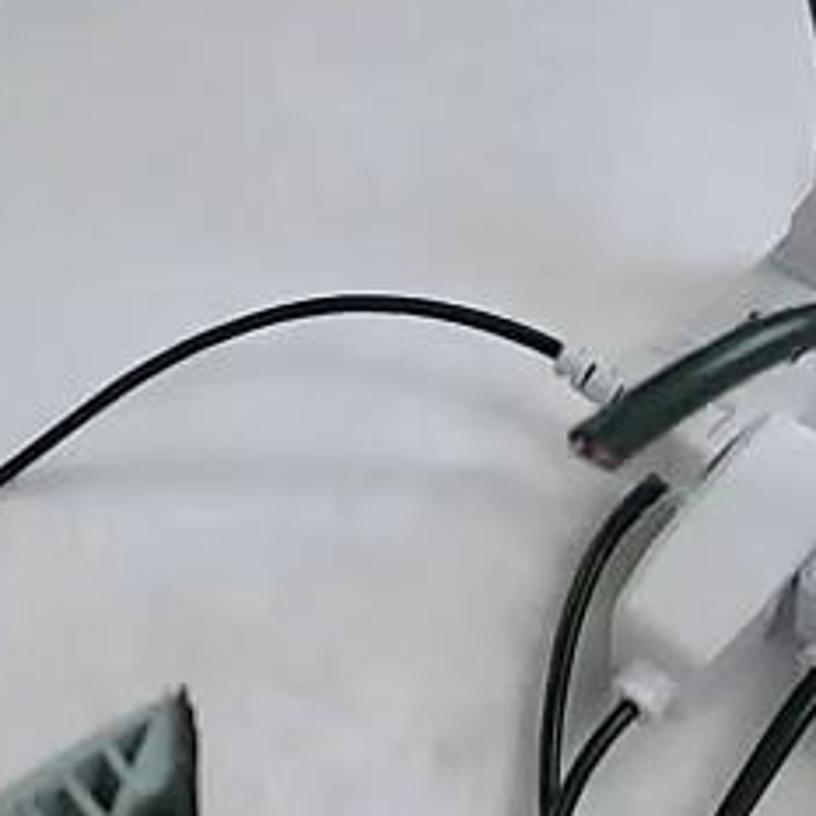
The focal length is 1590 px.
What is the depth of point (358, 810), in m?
0.25
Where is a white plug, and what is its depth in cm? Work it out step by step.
Pixel: (726, 548)
Opposite edges: (667, 524), (773, 605)
Size in pixels = sqrt((773 - 667)**2 + (605 - 524)**2) = 133 px
True size ~ 1.9 cm
Distance = focal length * true size / size in pixels = 1590 * 1.9 / 133 = 22.7 cm
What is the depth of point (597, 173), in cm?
31.0
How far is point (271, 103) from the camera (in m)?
0.33
